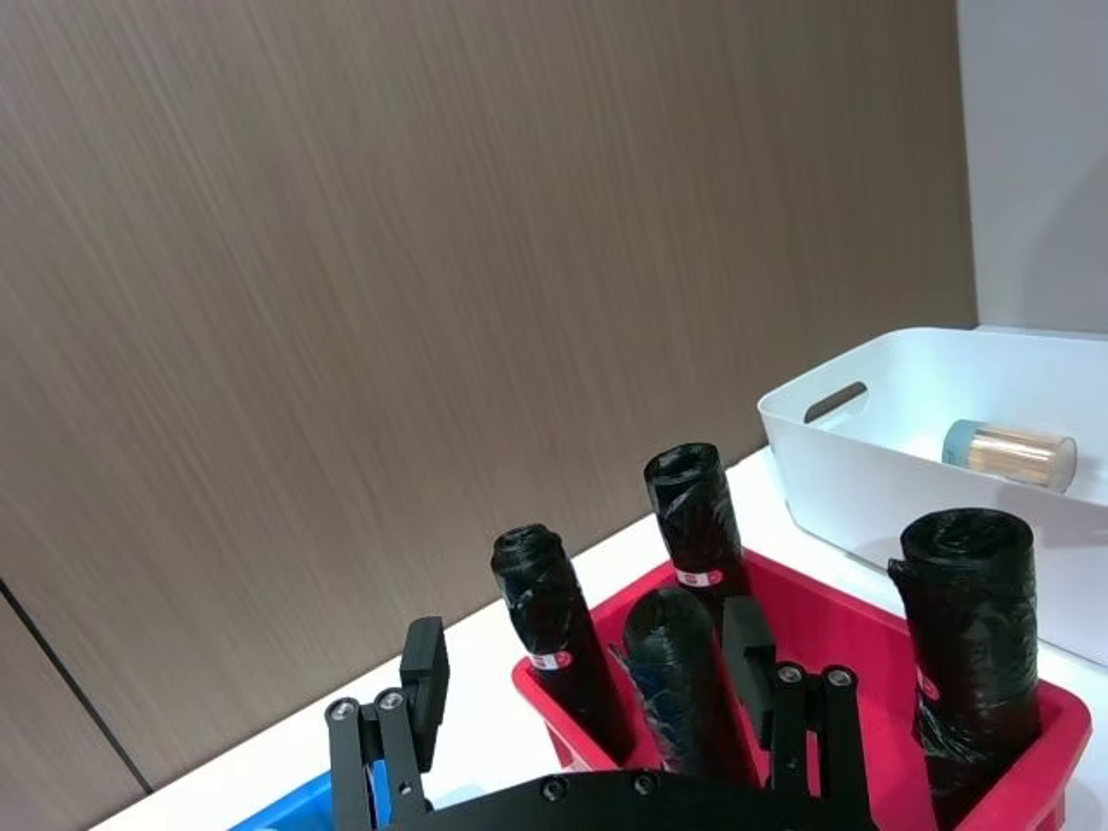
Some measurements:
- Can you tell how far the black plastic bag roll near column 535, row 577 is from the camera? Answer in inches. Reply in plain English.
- That's 14.1 in.
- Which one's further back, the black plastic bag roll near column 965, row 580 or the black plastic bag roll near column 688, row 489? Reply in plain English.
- It's the black plastic bag roll near column 688, row 489.
